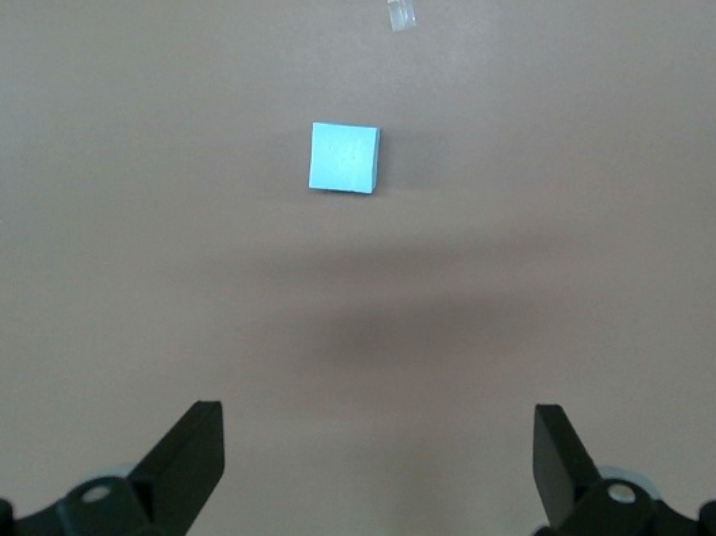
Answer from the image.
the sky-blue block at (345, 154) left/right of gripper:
left
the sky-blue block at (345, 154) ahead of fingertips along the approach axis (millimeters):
339
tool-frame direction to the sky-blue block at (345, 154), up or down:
up
